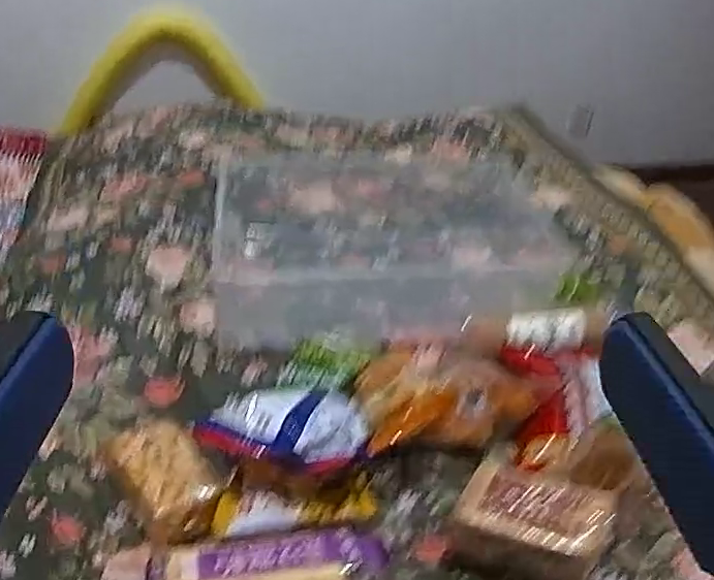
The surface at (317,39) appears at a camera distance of 1.556 m.
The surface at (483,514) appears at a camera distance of 0.289 m.
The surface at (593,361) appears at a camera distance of 0.417 m.
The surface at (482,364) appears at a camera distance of 0.398 m.
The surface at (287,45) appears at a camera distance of 1.545 m.
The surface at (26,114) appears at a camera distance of 1.466 m.
